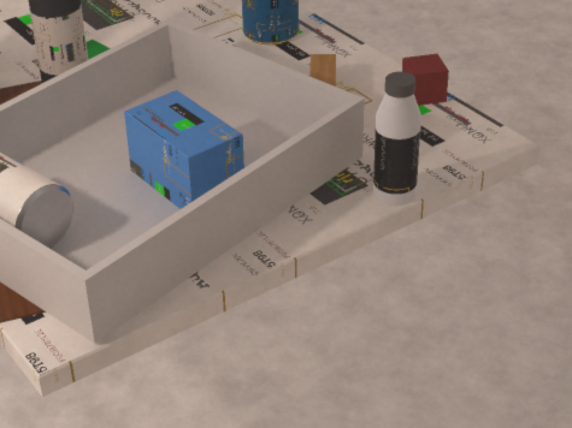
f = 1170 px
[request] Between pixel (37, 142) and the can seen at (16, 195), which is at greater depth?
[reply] Pixel (37, 142).
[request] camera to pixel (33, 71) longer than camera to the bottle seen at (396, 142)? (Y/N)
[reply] Y.
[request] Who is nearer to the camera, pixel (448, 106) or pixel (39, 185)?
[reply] Pixel (39, 185).
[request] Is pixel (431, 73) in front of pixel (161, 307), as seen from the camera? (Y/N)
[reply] N.
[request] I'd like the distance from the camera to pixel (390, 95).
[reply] 116.8 centimetres.
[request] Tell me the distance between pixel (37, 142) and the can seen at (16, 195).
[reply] 19.6 centimetres.
